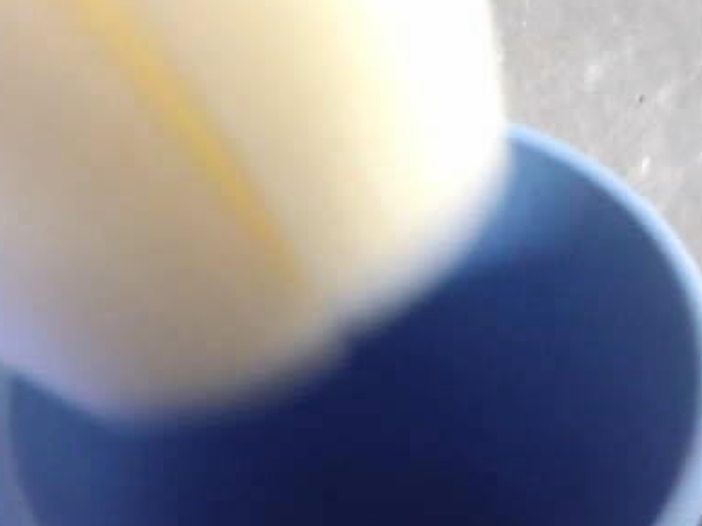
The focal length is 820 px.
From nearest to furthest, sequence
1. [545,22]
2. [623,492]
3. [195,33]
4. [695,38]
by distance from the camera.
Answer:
1. [195,33]
2. [623,492]
3. [545,22]
4. [695,38]

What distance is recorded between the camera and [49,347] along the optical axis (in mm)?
89

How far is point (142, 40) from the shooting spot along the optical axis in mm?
77

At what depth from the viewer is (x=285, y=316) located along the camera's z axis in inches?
3.91

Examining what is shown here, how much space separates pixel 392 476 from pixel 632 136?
1.072 feet

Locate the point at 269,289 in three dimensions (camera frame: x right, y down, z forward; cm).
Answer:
(-1.0, 0.3, 9.6)

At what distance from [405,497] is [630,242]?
0.08 meters

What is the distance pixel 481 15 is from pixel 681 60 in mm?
198

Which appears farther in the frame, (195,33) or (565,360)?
(565,360)

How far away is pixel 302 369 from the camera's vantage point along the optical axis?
0.421ft

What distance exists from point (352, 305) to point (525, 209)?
0.091 ft

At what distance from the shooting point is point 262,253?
0.09 meters

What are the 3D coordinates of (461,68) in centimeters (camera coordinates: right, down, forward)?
(1.4, -2.5, 10.6)

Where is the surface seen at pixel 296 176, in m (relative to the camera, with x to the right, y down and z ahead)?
(-0.006, -0.009, 0.090)

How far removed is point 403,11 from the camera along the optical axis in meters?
0.09

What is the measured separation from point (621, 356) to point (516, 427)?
32 mm

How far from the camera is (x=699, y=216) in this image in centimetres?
52.9

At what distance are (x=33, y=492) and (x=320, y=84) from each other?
5.0 cm

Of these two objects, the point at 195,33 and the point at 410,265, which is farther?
the point at 410,265

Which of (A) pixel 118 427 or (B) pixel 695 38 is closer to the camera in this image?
(A) pixel 118 427

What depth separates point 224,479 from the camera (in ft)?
0.42

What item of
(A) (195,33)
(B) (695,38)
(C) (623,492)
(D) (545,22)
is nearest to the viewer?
(A) (195,33)

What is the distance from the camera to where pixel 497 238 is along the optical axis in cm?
11.0
